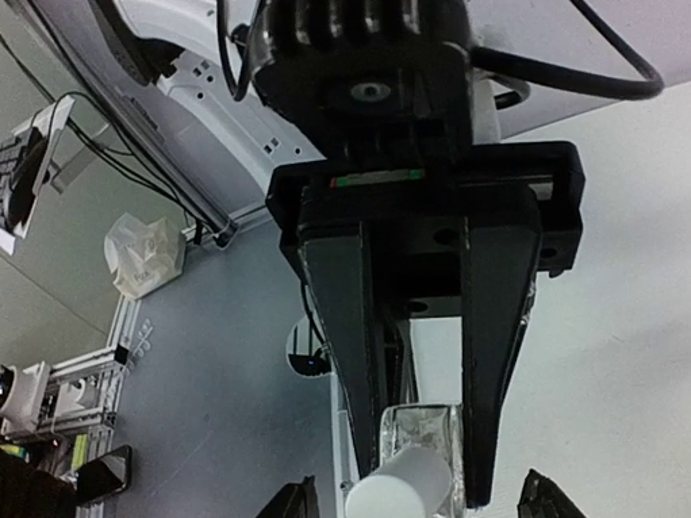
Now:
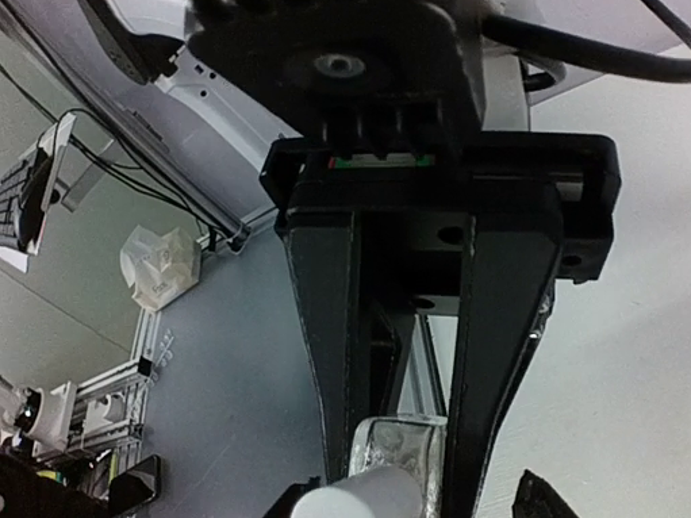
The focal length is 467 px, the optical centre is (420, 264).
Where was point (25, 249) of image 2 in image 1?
[12, 230]
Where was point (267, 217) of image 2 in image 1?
[254, 215]
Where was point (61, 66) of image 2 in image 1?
[63, 46]
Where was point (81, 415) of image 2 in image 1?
[53, 397]
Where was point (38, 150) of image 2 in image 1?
[33, 130]
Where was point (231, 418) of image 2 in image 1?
[207, 414]
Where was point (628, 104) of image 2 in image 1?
[623, 135]
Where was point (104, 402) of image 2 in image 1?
[78, 386]
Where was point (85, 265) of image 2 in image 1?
[66, 244]
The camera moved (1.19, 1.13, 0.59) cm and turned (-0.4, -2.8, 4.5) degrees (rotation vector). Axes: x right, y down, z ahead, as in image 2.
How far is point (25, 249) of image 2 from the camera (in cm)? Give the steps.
Match in image 1: (12, 230)
Lens distortion: too large to triangulate
Estimated depth ~ 40.5 cm
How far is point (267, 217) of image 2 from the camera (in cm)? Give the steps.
Match in image 1: (254, 215)
Lens distortion: too large to triangulate
Estimated depth ~ 73.6 cm
